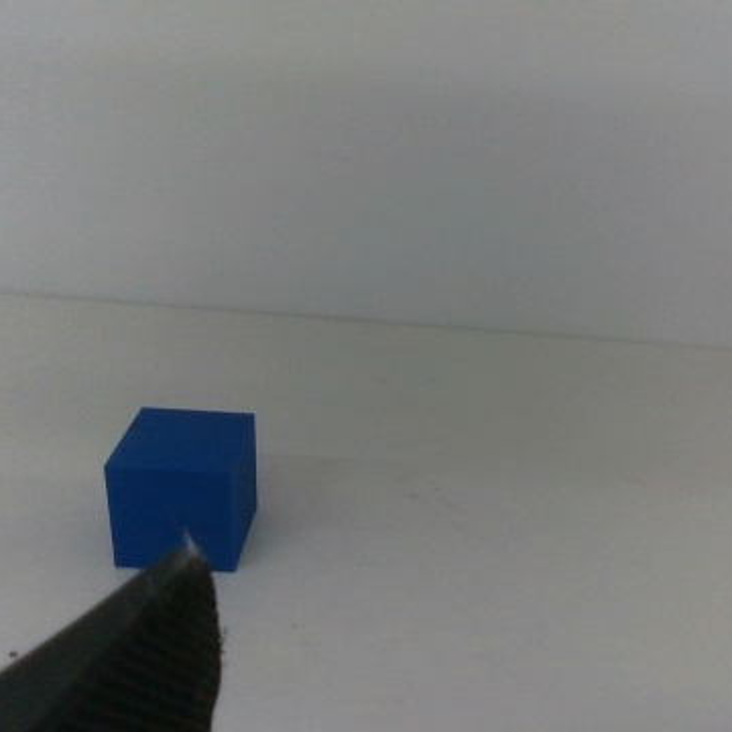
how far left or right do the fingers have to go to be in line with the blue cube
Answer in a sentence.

I'd say 4.5 inches left.

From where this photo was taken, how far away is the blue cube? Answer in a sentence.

I'd estimate 14.6 inches.

